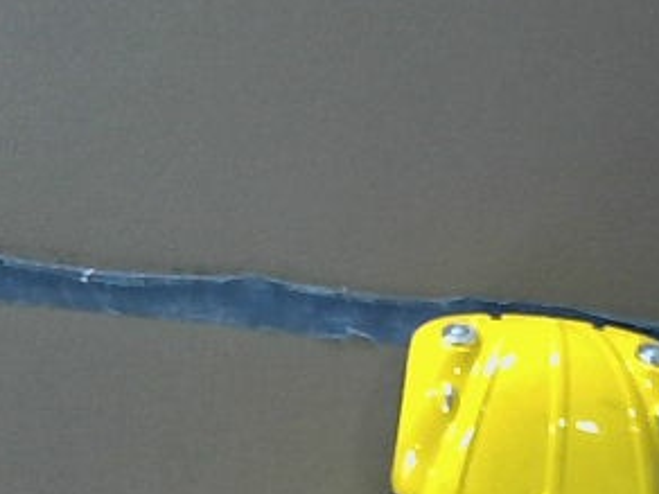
<question>In terms of distance to the camera, which is greater: the spot at (269, 50) or the spot at (495, 450)?
A) the spot at (495, 450) B) the spot at (269, 50)</question>
<answer>B</answer>
<question>For this image, determine the depth of the spot at (294, 343).
A) 185 mm B) 124 mm C) 83 mm</question>
<answer>A</answer>
<question>In this picture, how far from the camera is the spot at (66, 43)?
A) 359 mm B) 101 mm C) 53 mm D) 190 mm</question>
<answer>D</answer>
<question>Checking: how far is the spot at (651, 204) from my camera right now?
A) 52 mm B) 344 mm C) 184 mm D) 98 mm</question>
<answer>C</answer>
<question>The spot at (337, 226) — depth?
A) 284 mm B) 666 mm C) 435 mm D) 186 mm</question>
<answer>D</answer>
